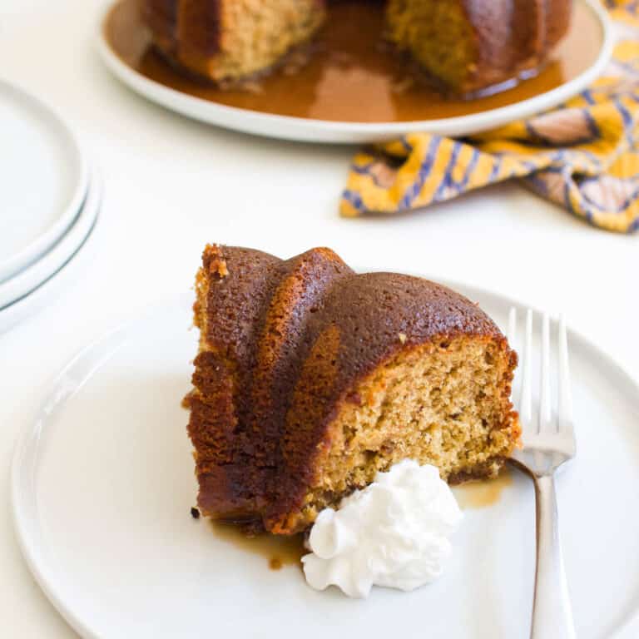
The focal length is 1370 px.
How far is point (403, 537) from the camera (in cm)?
40.2
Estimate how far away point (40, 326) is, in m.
0.527
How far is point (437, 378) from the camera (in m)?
0.427
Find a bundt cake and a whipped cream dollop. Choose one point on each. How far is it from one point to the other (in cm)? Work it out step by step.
Bundt cake: at (335, 385), depth ≈ 40.9 cm
Whipped cream dollop: at (385, 532), depth ≈ 40.6 cm
Offset across the image ≈ 4.6 cm
Depth offset = 40.9 − 40.6 = 0.3 cm
Distance = √(offset across the image² + depth offset²) = √(4.6² + 0.3²) = 4.6 cm
